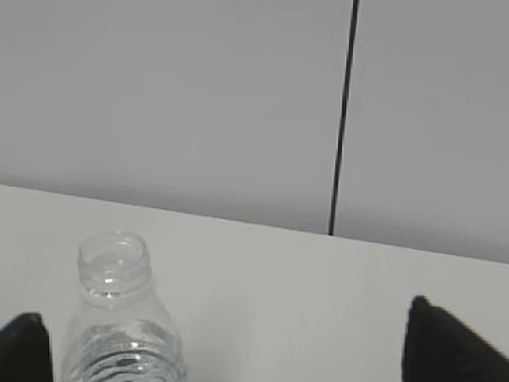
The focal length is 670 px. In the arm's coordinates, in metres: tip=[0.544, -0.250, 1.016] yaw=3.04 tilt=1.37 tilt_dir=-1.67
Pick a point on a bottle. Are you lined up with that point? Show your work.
Bottle: at (123, 367)
Going straight down, the gripper lands: below the picture
Offset right in the picture: about -0.042 m
Offset up in the picture: about 0.115 m
Picture right, in the arm's axes = (cos(yaw), sin(yaw)) = (cos(3.04), sin(3.04)) = (-0.995, 0.101)
Picture up, in the arm's axes = (-sin(yaw), cos(yaw)) = (-0.101, -0.995)
Move = offset right * picture right + offset up * picture up = -0.042 * (-0.995, 0.101) + 0.115 * (-0.101, -0.995) = (0.030, -0.119) m
New position = tip + move = (0.544, -0.250) + (0.030, -0.119) = (0.574, -0.369) m
Length of the move = sqrt(0.030^2 + (-0.119)^2) = 0.123 m
Lined up (within 0.02 m)? 0.123 >= 0.02, so no
